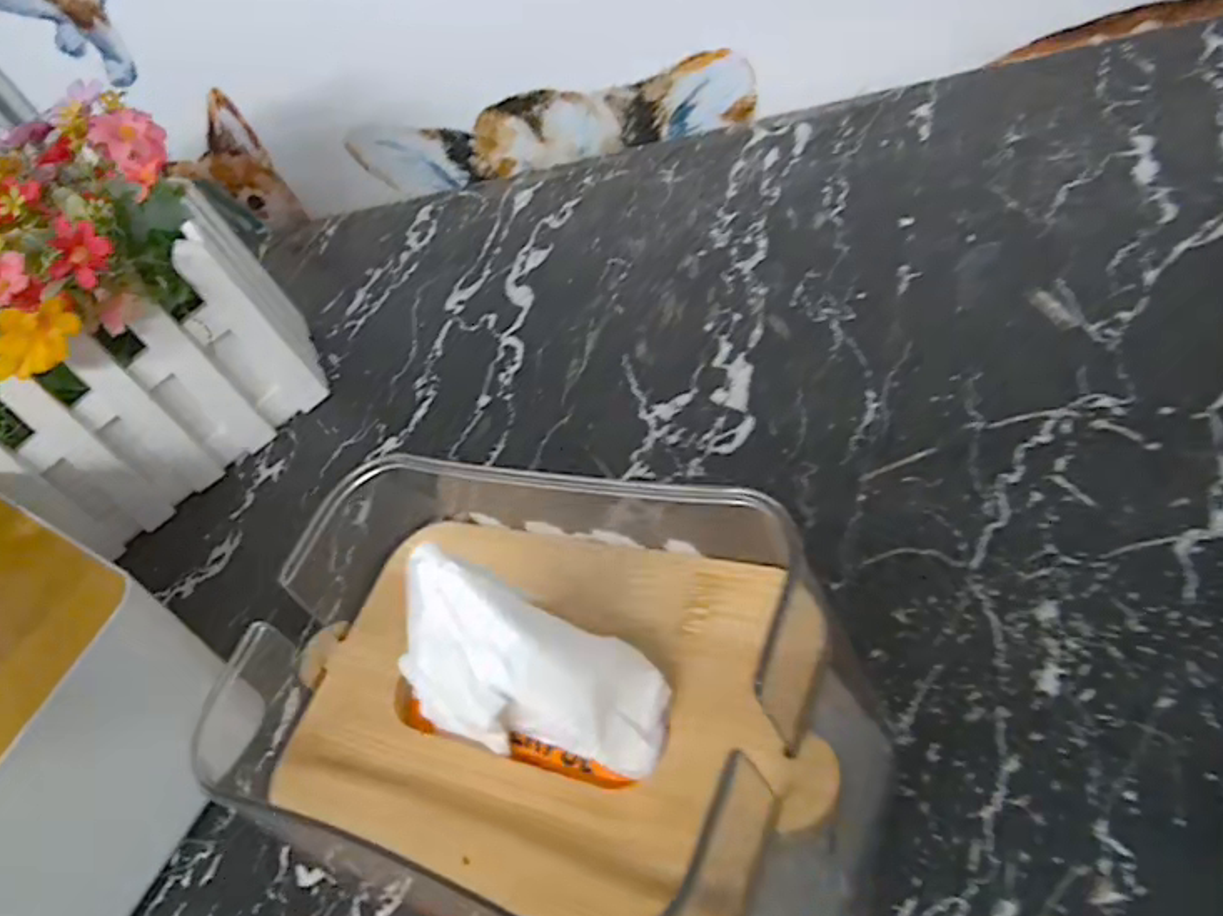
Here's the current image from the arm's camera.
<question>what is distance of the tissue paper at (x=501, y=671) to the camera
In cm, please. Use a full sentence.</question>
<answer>The tissue paper at (x=501, y=671) sits 30.3 cm from the camera.</answer>
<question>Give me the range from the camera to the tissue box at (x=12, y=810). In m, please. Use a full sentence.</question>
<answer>The tissue box at (x=12, y=810) lies at roughly 0.421 m from the camera.</answer>
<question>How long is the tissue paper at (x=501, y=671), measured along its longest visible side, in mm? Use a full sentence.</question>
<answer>Along its longest axis, the tissue paper at (x=501, y=671) measures 79 mm.</answer>
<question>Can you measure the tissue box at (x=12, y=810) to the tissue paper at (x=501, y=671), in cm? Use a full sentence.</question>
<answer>Between the tissue box at (x=12, y=810) and the tissue paper at (x=501, y=671), the distance is 23.9 cm.</answer>
